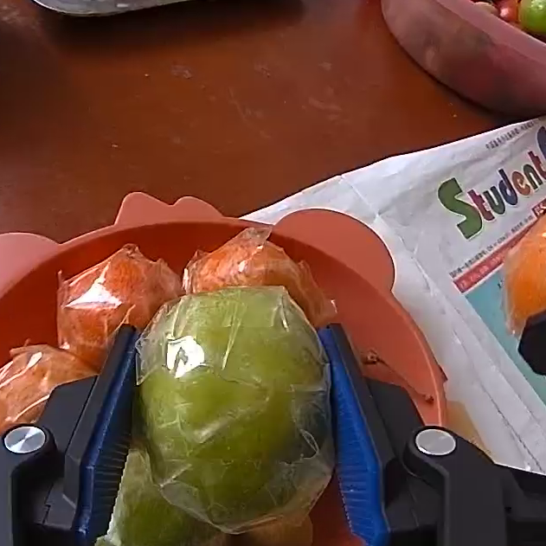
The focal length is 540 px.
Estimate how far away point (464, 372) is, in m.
0.196
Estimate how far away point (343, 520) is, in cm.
14.8
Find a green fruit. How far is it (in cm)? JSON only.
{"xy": [229, 365], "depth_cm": 9.2}
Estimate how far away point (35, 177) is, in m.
0.222
